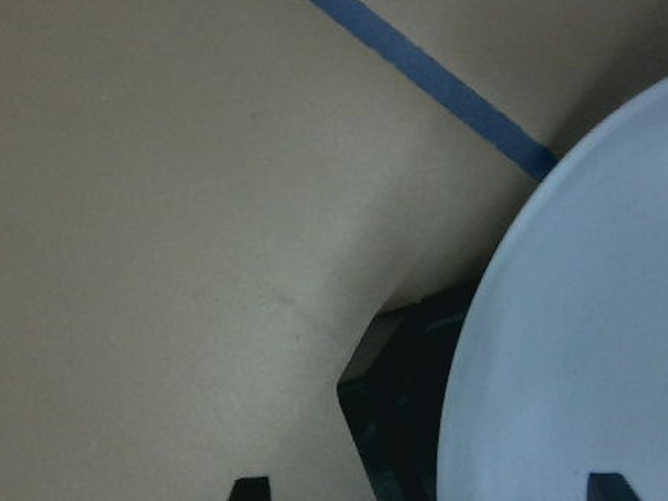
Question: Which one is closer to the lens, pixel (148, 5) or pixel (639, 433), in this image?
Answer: pixel (639, 433)

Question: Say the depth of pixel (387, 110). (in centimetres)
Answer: 22.8 cm

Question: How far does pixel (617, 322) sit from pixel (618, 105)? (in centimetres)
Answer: 7.0 cm

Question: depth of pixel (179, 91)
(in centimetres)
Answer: 23.9 cm

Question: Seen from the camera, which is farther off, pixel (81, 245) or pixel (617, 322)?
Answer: pixel (81, 245)

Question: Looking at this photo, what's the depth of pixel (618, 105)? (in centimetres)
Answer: 21.5 cm

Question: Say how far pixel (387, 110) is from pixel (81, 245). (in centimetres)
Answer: 11.7 cm

